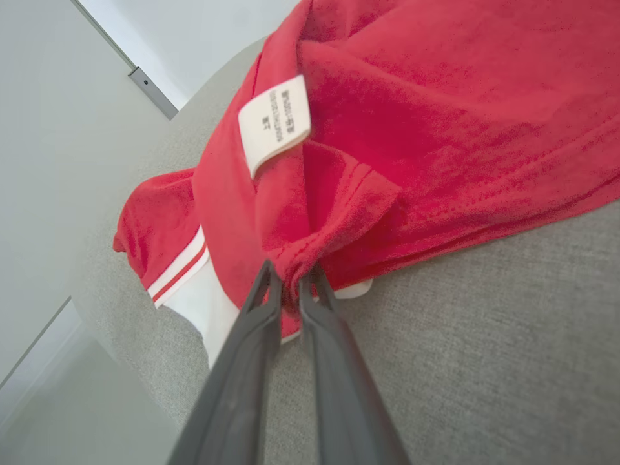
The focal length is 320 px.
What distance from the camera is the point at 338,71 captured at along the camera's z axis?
0.141 meters

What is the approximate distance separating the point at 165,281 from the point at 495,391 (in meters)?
0.179

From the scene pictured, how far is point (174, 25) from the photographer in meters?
0.791

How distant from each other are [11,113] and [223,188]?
0.999m

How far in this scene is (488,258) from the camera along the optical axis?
0.115 meters

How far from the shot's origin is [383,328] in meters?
0.124

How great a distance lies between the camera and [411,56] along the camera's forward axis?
0.477 ft

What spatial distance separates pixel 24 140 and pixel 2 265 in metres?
0.333

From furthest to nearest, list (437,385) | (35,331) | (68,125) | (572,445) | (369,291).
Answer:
(68,125) > (35,331) > (369,291) > (437,385) > (572,445)

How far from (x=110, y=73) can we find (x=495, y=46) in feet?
3.600

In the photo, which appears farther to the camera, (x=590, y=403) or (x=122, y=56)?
(x=122, y=56)

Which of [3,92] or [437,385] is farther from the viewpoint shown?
[3,92]

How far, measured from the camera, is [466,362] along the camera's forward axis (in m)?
0.101

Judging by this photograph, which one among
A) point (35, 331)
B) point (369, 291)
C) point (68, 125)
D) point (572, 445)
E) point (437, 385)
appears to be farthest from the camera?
point (68, 125)

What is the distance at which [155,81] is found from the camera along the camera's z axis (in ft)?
3.293

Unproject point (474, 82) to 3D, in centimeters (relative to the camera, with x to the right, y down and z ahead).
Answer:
(6.9, -6.3, 13.6)

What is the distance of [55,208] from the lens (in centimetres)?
86.8

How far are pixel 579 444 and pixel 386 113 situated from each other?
0.418ft

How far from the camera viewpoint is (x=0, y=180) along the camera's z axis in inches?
30.70

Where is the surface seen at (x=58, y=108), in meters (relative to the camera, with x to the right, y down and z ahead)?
(-0.691, -0.343, 0.848)

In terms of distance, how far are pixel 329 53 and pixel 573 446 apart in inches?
6.41

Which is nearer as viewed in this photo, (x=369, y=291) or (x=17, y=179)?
(x=369, y=291)

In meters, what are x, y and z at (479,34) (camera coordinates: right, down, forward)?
(0.074, -0.086, 0.141)
